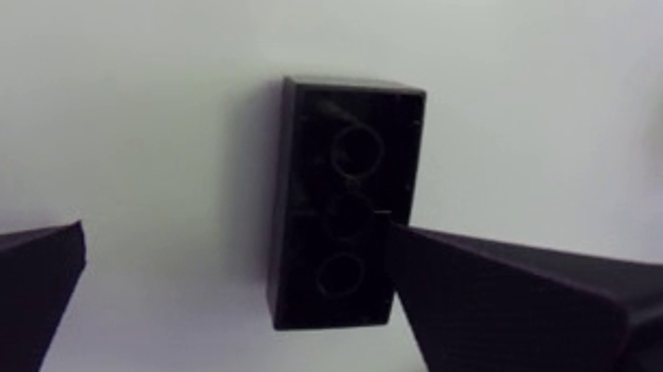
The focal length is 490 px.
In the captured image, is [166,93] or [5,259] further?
[166,93]

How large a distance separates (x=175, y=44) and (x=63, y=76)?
32 millimetres

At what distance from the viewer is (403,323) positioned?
16.1 cm

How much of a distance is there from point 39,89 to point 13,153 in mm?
21

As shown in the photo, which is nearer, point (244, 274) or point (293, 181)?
point (293, 181)

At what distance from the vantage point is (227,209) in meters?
0.134

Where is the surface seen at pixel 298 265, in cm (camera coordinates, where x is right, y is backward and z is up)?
(-0.8, -12.0, -2.0)

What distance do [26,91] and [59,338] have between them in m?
0.081

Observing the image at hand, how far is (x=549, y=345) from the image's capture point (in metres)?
0.063

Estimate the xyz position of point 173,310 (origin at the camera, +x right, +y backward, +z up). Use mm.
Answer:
(-46, -141, -39)

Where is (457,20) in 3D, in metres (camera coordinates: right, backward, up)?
(0.038, -0.132, 0.046)

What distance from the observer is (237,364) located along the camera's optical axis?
0.152 metres

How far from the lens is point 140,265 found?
134 millimetres

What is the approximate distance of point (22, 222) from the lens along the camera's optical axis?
122 millimetres

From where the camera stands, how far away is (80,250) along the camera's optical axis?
0.105 metres

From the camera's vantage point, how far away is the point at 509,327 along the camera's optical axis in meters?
0.073

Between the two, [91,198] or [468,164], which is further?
[468,164]

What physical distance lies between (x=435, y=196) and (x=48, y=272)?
0.108 m

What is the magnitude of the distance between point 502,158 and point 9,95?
0.147 meters

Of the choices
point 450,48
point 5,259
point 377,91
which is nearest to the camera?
point 5,259

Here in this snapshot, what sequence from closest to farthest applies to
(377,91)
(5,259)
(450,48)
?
(5,259), (377,91), (450,48)

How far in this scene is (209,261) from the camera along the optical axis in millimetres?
138
